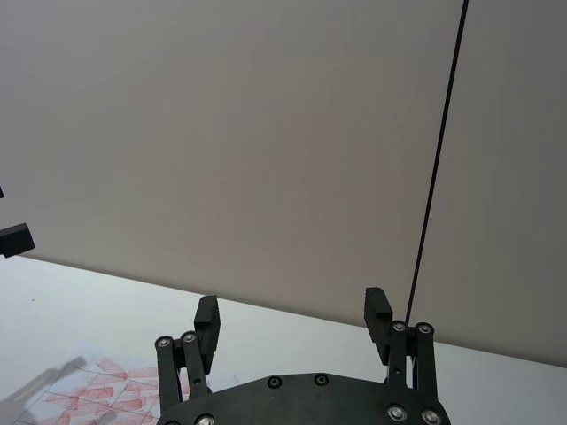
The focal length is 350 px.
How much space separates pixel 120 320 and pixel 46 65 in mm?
387

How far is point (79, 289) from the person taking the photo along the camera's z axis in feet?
1.61

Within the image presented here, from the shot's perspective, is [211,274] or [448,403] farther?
[211,274]

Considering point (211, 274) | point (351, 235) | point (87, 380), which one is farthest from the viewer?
point (211, 274)

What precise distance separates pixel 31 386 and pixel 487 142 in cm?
55.3

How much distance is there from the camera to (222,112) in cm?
45.8

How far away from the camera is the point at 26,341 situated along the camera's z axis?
40.7 cm

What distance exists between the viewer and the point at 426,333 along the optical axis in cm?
13.7

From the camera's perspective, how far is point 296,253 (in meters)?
0.48

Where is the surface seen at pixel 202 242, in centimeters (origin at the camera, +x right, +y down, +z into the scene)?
(-12.4, 4.4, 52.2)

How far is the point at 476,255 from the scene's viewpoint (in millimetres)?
421

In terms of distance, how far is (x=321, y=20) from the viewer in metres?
0.39

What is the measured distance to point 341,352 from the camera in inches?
16.54

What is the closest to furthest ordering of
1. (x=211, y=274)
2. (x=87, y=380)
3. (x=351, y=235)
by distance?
1. (x=87, y=380)
2. (x=351, y=235)
3. (x=211, y=274)

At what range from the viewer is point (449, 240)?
42.4 centimetres

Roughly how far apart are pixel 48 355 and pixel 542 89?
610mm

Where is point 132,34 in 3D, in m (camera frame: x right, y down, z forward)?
(-0.206, -0.239, 0.464)

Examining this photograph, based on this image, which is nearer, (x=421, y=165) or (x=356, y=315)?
(x=421, y=165)

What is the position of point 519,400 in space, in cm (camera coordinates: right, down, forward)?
(25.4, 20.4, 37.4)

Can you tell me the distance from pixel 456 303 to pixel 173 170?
42.5 cm

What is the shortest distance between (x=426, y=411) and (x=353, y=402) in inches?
0.77

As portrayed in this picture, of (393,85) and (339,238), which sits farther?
(339,238)

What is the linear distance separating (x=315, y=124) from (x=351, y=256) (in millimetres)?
178
